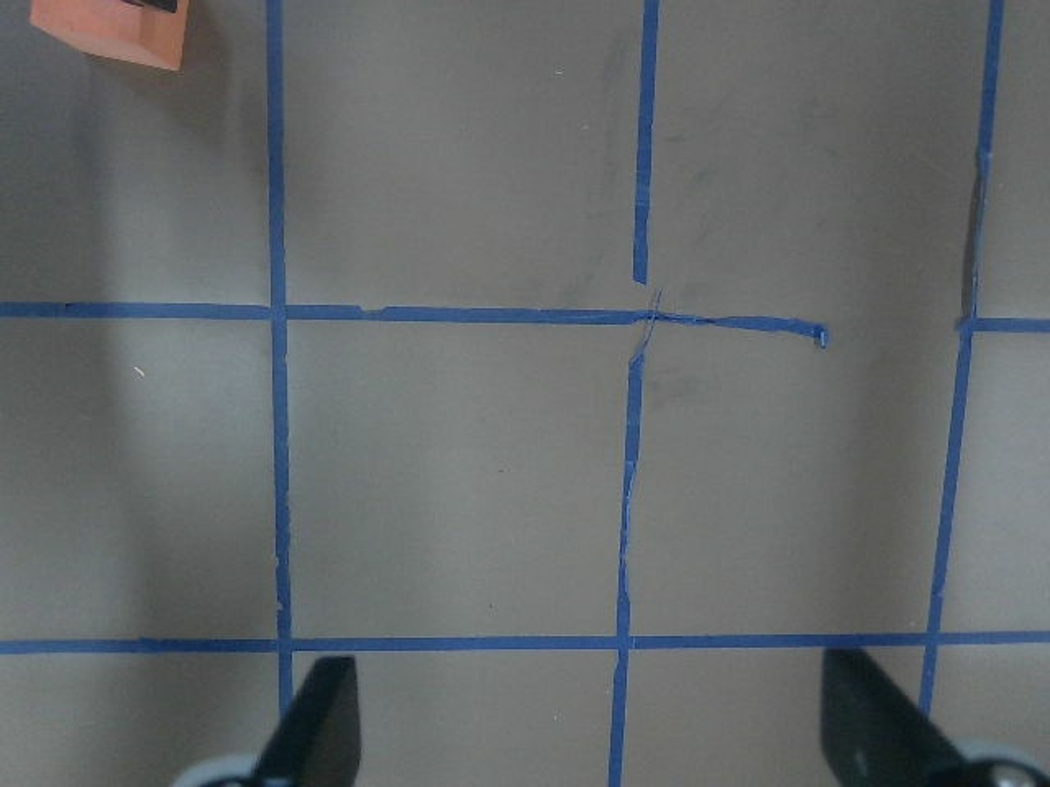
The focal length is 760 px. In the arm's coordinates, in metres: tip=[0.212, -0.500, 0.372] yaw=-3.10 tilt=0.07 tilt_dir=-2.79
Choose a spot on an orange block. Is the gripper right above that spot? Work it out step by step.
Orange block: at (110, 28)
Spot straight below the gripper: (513, 435)
Error right in the image ≈ -0.224 m
Error up in the image ≈ 0.246 m
Image right, in the arm's axes = (cos(yaw), sin(yaw)) = (cos(-3.10), sin(-3.10)) = (-0.999, -0.042)
Image up, in the arm's axes = (-sin(yaw), cos(yaw)) = (0.042, -0.999)
Move = error right × image right + error up × image up = -0.224 × (-0.999, -0.042) + 0.246 × (0.042, -0.999) = (0.234, -0.236) m
Goal = tip + move = (0.212, -0.500) + (0.234, -0.236) = (0.446, -0.736) m
Length of the move = √(0.234² + (-0.236)²) = 0.332 m
Lined up (within 0.02 m)? 0.332 ≥ 0.02, so no
